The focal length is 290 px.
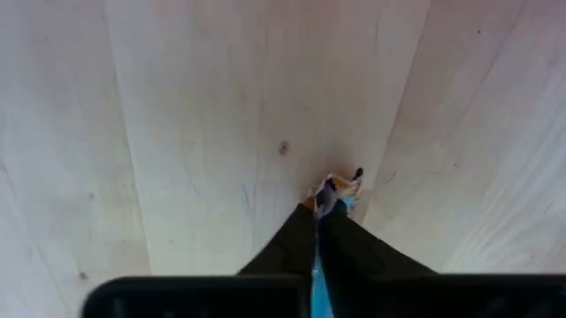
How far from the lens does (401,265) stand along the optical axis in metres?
0.06

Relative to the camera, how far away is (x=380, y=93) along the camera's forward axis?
0.09 metres

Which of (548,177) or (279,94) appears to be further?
(548,177)

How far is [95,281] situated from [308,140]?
0.409ft

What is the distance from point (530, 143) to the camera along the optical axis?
105 millimetres

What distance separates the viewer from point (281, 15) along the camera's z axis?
0.263ft

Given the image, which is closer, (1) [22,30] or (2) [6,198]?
(1) [22,30]

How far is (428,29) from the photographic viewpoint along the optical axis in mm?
83

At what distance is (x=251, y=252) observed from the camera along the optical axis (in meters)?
0.13

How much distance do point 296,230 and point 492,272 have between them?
12.5 centimetres

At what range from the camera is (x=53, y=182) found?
0.11 meters

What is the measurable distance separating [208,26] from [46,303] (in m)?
0.16

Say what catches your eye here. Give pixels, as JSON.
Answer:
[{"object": "blue strip", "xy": [316, 278]}]

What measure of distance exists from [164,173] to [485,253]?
0.15 m

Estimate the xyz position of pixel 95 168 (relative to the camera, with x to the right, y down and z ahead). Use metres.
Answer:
(-0.070, 0.002, 0.104)

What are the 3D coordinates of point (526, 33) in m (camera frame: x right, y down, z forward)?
(0.072, -0.039, 0.085)

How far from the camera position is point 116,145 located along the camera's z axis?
0.10 m

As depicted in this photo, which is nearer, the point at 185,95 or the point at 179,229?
the point at 185,95
